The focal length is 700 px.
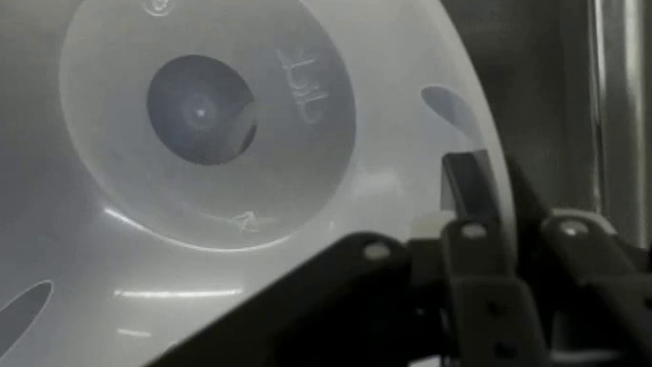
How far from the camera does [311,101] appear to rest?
0.755 ft

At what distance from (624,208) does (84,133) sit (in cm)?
20.7

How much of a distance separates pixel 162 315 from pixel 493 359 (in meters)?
0.177

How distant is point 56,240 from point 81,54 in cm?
6.4

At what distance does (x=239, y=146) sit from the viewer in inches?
9.54

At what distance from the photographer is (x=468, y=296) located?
98 millimetres

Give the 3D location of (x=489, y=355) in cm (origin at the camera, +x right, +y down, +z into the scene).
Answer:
(2.0, 2.1, 8.6)

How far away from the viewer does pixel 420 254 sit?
12.6cm

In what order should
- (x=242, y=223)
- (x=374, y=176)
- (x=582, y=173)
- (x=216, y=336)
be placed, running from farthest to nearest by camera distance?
(x=582, y=173) > (x=242, y=223) > (x=374, y=176) > (x=216, y=336)

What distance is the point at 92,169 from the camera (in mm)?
250

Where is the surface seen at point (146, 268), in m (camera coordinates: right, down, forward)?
(-0.063, 0.029, 0.252)

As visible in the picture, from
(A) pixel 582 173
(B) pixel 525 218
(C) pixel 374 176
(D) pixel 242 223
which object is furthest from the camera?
(A) pixel 582 173

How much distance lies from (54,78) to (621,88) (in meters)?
0.203

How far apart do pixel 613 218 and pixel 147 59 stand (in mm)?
189

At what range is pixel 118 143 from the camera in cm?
24.7

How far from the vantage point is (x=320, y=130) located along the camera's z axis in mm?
234

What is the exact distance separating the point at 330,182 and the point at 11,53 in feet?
0.367

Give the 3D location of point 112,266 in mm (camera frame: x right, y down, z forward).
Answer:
(-74, 28, 249)

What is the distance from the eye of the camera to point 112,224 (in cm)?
25.4

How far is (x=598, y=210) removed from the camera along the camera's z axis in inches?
11.08

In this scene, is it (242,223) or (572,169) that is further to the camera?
(572,169)

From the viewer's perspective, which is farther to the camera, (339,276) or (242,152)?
(242,152)

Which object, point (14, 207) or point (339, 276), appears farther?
point (14, 207)
